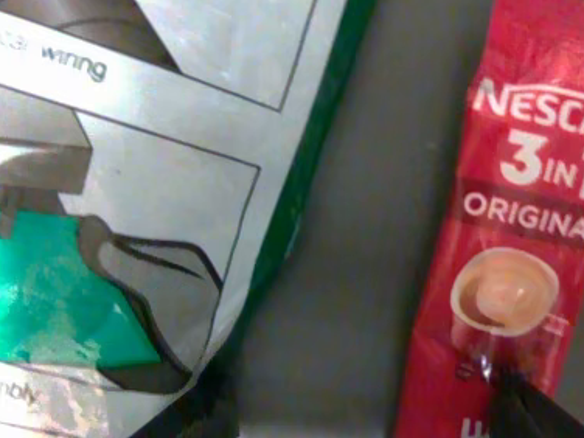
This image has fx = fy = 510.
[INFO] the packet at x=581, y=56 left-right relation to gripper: Right.
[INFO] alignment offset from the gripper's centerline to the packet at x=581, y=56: 1.3 in to the right, then 2.4 in up.
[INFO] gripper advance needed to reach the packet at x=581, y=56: 0.3 in.
